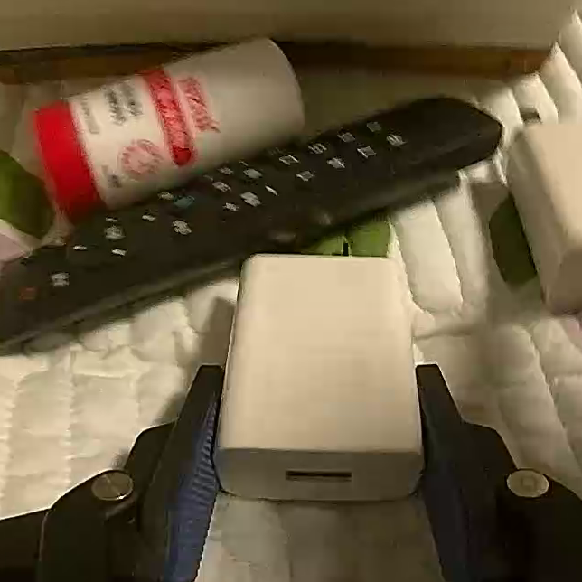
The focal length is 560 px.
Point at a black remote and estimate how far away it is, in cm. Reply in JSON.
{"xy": [284, 198], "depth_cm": 14.5}
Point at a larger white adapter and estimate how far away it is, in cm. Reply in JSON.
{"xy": [319, 394], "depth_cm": 10.3}
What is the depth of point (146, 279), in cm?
13.4
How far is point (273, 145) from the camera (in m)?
0.162
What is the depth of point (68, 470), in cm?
10.6
